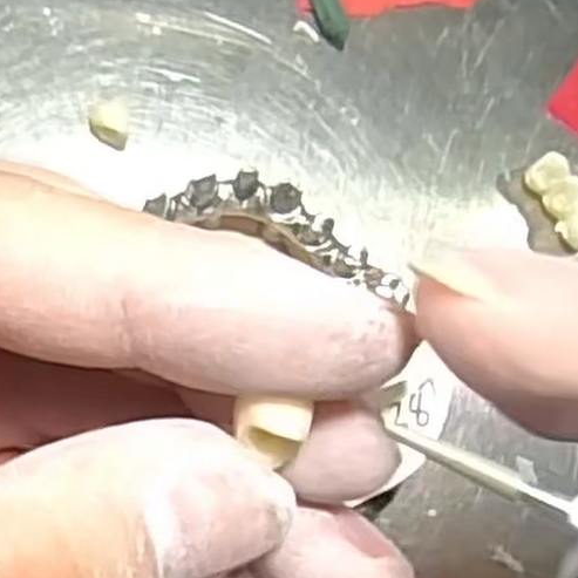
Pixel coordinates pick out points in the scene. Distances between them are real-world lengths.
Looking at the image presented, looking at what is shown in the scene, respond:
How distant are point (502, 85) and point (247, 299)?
0.16 m

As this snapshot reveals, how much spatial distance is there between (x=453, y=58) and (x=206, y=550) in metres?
0.16

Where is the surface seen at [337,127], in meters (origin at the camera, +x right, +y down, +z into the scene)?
(0.010, -0.036, 0.218)

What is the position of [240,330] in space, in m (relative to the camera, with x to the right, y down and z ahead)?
(-0.005, 0.004, 0.088)

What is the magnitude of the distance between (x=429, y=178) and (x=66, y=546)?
0.15 m

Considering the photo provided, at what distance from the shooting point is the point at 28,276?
88 millimetres

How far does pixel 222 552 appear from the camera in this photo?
0.308 ft

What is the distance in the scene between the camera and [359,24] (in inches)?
8.80

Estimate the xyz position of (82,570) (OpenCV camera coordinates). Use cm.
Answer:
(-1.9, 2.6, 8.4)

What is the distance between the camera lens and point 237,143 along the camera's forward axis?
0.690 feet

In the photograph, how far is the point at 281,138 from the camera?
0.21 meters

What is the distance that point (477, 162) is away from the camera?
22.4 cm

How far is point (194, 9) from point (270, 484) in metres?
0.15

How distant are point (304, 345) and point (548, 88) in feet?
0.53

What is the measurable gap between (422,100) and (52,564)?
16.5 centimetres

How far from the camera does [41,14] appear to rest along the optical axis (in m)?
0.21

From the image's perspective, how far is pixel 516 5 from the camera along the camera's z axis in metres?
0.23

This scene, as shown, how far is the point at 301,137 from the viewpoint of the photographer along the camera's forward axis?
0.21 metres
